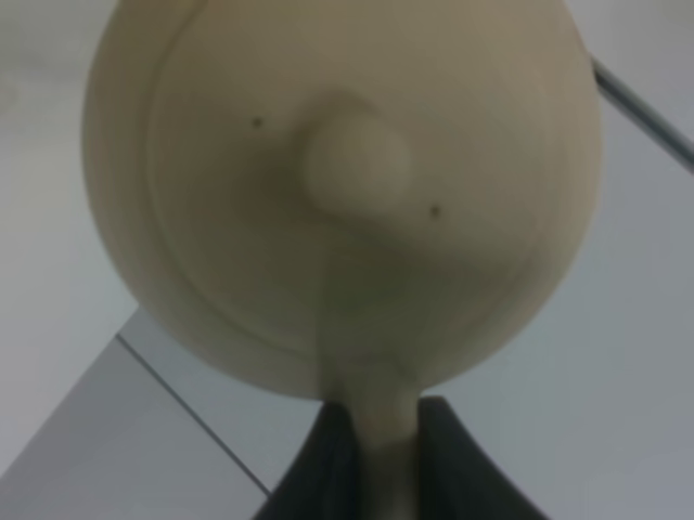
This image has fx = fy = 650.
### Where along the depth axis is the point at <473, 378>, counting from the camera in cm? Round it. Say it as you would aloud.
forty-five centimetres

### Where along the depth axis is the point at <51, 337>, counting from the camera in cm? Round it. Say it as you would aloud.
thirty-nine centimetres

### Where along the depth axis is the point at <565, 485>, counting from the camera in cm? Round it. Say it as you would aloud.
forty-five centimetres

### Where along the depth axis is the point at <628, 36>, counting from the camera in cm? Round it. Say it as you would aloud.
thirty-four centimetres

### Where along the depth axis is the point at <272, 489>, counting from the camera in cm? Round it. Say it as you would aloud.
fifty-three centimetres

